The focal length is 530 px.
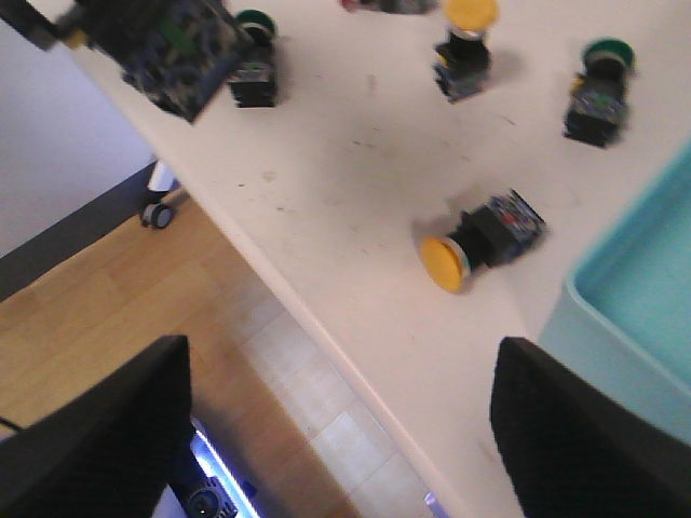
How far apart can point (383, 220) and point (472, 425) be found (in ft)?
0.499

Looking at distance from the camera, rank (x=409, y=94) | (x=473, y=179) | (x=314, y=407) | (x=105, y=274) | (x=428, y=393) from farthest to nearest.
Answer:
1. (x=105, y=274)
2. (x=314, y=407)
3. (x=409, y=94)
4. (x=473, y=179)
5. (x=428, y=393)

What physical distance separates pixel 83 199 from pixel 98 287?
206mm

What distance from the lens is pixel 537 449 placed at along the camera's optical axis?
96mm

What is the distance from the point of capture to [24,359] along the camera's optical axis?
113.8 cm

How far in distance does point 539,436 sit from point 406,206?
0.309 m

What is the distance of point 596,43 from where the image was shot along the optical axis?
41.9 centimetres

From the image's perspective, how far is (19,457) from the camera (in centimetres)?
6.8

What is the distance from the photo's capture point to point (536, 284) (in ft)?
1.189

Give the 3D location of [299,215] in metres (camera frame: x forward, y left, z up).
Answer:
(0.396, 0.032, 0.023)

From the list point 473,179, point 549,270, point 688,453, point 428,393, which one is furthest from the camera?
point 473,179

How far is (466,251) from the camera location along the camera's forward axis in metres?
0.346

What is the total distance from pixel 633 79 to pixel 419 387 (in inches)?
12.45

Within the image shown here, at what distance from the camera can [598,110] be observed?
0.393 metres

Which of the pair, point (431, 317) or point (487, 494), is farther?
point (431, 317)

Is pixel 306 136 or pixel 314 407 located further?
pixel 314 407

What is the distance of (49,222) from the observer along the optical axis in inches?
43.93

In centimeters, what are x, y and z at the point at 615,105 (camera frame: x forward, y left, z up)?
(39.3, -20.0, 10.4)

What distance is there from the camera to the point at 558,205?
1.279ft

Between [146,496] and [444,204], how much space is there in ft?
1.085

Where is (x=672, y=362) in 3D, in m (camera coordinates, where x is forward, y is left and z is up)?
(0.331, -0.203, -0.071)

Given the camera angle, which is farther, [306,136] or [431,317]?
[306,136]

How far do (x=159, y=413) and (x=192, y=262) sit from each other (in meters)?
1.174
